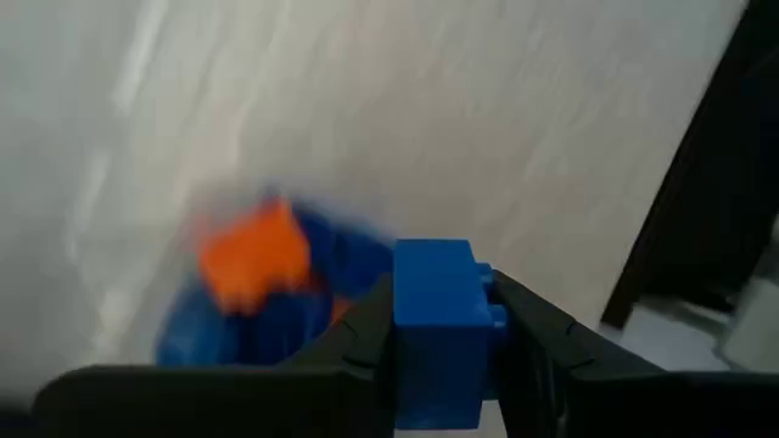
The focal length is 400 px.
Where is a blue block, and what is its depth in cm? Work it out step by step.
Position in the image: (437, 319)
Opposite edges: (396, 334), (491, 334)
Size in the image = 491 - 396 = 95 px
Actual size: about 1.8 cm
Depth = focal length * actual size / size in the image = 400 * 1.8 / 95 = 7.6 cm
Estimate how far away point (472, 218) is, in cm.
22.7
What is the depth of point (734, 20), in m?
0.262
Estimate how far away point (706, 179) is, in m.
0.279
